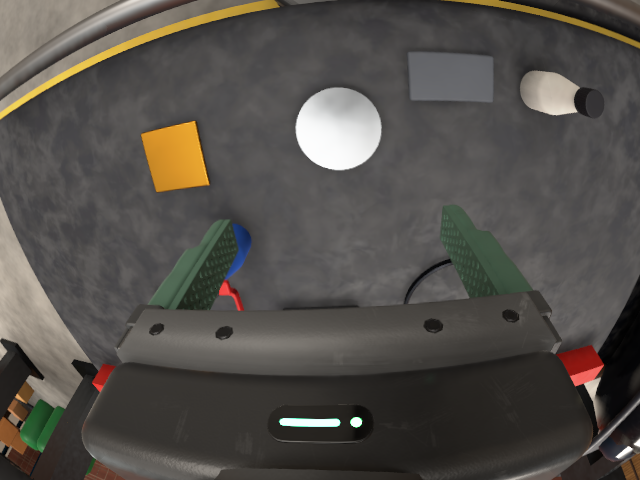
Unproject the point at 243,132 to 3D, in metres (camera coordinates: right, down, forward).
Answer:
(-0.094, -0.133, 0.365)

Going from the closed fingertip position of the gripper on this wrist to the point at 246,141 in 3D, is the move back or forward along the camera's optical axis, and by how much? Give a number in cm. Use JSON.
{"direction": "forward", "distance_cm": 20.7}

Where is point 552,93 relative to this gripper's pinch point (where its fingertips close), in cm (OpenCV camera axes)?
(24.4, -15.3, 8.6)

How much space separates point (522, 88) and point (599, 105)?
115 millimetres

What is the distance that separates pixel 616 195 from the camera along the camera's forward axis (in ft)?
1.184

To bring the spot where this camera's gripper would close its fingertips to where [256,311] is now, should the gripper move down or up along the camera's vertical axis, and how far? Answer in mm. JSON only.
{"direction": "down", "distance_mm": 25}

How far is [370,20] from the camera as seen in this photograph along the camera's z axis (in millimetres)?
290

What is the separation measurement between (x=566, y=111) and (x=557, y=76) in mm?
43

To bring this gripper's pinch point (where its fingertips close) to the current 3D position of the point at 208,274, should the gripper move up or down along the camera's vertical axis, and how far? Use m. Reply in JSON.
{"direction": "down", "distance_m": 0.021}

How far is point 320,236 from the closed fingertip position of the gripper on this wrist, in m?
0.270

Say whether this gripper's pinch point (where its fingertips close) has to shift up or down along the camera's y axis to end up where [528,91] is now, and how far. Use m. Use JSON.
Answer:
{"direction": "up", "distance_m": 0.172}

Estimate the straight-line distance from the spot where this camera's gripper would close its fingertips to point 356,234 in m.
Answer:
0.269

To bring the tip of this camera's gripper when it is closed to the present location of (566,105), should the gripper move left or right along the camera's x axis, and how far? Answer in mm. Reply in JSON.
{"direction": "right", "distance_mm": 252}

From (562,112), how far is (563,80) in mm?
37

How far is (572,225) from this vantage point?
397 mm

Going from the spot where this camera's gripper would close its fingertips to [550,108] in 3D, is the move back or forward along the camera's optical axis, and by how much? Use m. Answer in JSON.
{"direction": "forward", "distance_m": 0.103}

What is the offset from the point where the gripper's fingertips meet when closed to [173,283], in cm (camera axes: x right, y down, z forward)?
(-6.7, 2.3, -4.9)

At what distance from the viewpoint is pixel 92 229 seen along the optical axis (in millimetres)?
451

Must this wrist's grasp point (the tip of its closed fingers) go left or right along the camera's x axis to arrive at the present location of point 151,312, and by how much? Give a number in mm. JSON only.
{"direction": "left", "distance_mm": 58}

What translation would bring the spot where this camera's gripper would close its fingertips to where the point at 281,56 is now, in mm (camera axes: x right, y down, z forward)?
(-53, -204, 153)
